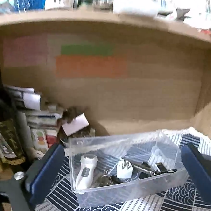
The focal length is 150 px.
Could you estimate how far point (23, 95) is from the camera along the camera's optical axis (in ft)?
0.971

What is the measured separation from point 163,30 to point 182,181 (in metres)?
0.325

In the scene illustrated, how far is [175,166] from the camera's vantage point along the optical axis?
0.331 meters

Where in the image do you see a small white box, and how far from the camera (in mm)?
[76, 124], 399 mm

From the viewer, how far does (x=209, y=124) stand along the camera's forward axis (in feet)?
1.468

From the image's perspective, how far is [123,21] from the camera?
18.7 cm

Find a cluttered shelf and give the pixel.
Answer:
[99, 22]

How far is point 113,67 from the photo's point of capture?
0.427m

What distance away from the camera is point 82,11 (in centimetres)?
17.3

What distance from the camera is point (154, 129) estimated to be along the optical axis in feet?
1.754

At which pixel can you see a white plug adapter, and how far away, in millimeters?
[124,168], 322 millimeters

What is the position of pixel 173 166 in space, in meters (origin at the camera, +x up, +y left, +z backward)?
(-0.163, -0.174, -0.340)

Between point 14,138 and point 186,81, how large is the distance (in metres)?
0.551

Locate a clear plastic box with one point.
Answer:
[99, 196]

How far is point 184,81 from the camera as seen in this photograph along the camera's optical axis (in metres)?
0.474

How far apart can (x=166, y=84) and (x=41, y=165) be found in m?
0.472

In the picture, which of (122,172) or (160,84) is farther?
(160,84)

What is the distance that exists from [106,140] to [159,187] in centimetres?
17.8

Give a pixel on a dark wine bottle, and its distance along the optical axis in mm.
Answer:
(0,111), 242 mm

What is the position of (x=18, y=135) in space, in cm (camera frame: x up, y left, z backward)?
(-6.4, 19.2, -28.0)

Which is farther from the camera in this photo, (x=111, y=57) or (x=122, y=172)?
(x=111, y=57)

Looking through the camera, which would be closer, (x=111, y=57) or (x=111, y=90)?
(x=111, y=57)
